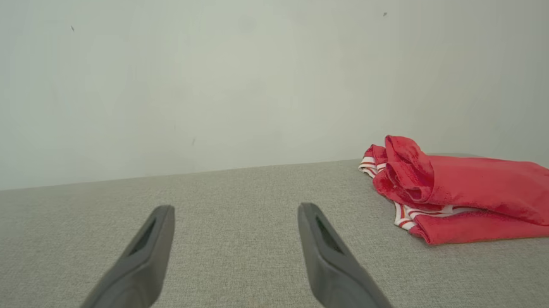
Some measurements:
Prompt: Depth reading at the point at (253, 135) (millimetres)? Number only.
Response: 656

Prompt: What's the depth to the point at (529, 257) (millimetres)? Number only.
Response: 261

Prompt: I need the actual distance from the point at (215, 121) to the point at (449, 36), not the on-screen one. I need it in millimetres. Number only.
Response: 456

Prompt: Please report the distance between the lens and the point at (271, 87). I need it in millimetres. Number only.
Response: 630

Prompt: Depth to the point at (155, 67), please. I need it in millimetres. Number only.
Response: 613

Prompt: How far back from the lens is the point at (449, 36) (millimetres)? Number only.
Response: 613

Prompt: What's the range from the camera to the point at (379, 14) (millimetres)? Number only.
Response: 599

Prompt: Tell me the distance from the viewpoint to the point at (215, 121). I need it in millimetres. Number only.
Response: 647

